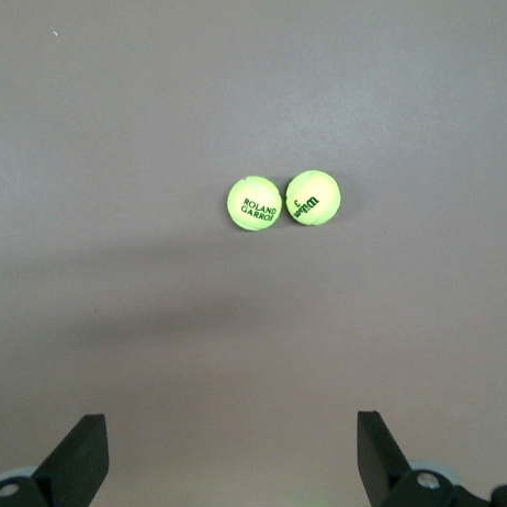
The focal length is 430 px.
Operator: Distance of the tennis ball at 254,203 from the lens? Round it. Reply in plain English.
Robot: 51 cm.
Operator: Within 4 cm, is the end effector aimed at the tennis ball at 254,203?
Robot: no
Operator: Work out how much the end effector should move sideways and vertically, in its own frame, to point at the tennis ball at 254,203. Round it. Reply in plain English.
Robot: Move 1 cm right and 9 cm up.
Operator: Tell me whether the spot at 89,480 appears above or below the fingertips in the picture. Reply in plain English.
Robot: In the picture, the spot at 89,480 is below the fingertips.
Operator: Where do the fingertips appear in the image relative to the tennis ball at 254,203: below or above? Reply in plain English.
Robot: The fingertips appear below the tennis ball at 254,203 in the image.
